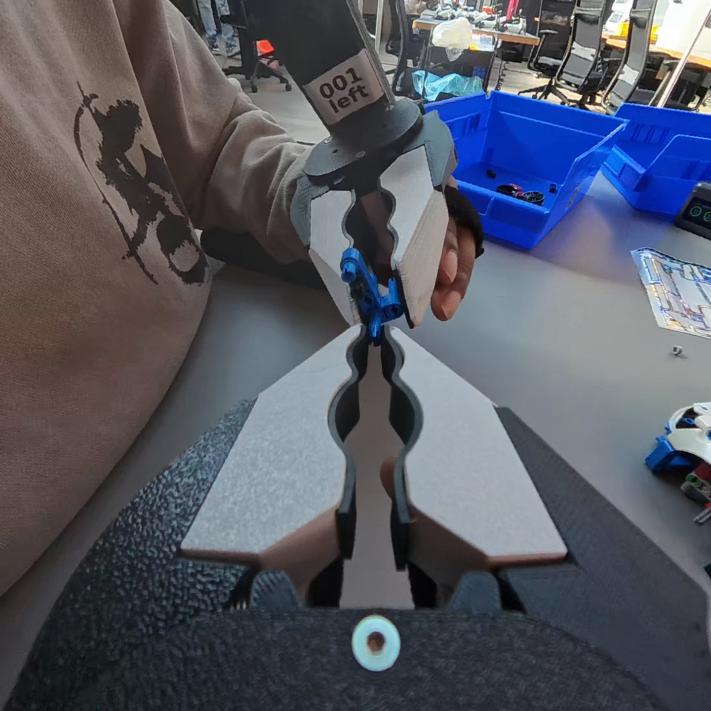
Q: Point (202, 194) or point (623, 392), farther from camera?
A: Point (202, 194)
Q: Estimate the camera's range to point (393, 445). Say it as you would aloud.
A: Two hundred forty-four millimetres
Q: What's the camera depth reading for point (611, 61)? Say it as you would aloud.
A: Three thousand six hundred fifty-four millimetres
